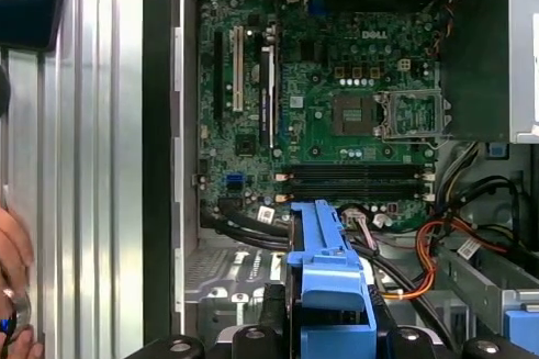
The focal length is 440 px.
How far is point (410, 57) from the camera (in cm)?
45.0
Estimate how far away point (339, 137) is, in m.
0.448
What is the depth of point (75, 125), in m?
0.463
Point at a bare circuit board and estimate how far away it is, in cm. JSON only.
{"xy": [321, 104], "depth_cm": 44.8}
